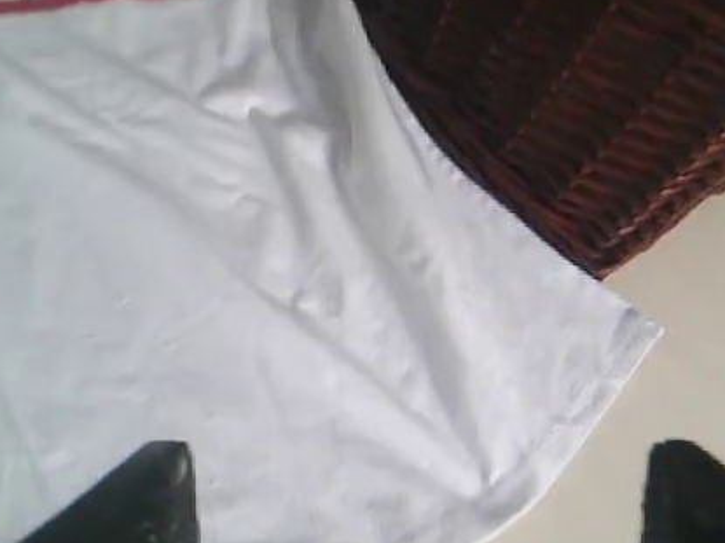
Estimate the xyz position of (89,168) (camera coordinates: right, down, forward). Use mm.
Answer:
(-142, -54, 462)

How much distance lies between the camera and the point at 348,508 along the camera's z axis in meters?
0.42

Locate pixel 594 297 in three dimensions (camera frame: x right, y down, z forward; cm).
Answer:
(14.3, 1.6, 52.3)

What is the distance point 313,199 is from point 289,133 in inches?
1.85

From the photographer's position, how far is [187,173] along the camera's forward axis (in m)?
0.48

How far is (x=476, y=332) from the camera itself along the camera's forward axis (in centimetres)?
48.3

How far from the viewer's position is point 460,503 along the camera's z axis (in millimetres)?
437

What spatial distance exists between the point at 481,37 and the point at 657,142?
0.12 m

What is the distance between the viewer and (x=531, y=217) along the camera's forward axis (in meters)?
0.53

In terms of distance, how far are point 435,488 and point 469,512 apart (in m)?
0.02

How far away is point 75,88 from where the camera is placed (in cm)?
48.6

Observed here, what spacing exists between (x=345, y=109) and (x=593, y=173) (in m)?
0.16

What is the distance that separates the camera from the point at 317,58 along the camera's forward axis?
55.0cm

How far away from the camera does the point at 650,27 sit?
40.5 centimetres

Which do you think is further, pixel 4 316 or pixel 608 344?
pixel 608 344

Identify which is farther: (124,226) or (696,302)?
(696,302)

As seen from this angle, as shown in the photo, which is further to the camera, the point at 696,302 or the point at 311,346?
the point at 696,302

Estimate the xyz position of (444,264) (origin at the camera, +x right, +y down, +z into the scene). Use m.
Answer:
(0.048, -0.004, 0.497)

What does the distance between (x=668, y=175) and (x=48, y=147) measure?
32.5 centimetres

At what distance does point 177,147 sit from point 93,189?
0.173 feet

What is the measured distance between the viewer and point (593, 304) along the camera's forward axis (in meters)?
0.52
